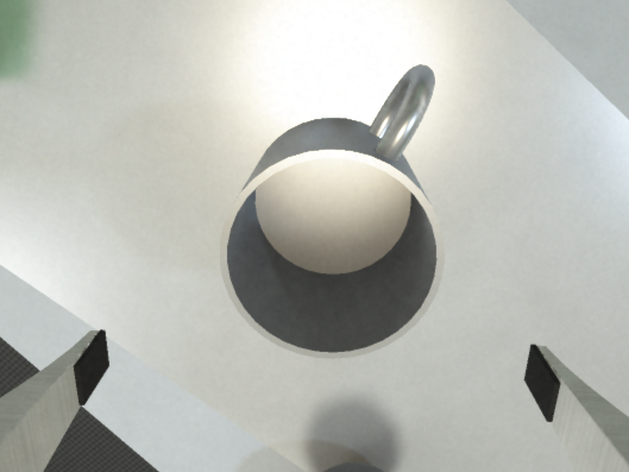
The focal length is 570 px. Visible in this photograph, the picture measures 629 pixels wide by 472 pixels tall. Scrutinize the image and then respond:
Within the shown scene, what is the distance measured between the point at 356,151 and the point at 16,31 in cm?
18.8

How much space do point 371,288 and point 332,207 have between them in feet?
0.16

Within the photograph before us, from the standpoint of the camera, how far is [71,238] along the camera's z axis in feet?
1.03

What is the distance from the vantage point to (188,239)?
31.1cm

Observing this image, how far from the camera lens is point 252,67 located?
0.28 m

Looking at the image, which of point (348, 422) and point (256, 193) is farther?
point (348, 422)

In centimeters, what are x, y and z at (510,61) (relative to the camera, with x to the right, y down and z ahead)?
(9.4, -8.4, 27.4)

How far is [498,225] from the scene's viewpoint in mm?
301

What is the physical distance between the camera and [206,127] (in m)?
0.29

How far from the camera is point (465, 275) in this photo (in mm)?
312

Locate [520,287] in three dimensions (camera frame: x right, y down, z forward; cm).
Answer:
(11.4, 2.8, 31.3)

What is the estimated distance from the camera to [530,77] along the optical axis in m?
0.28

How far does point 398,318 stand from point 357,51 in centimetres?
13.0

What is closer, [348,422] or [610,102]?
[610,102]

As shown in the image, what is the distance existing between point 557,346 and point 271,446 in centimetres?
18.3

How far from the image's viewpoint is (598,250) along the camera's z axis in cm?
30.4

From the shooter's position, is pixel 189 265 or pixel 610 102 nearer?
pixel 610 102

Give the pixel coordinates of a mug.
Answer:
(337, 232)
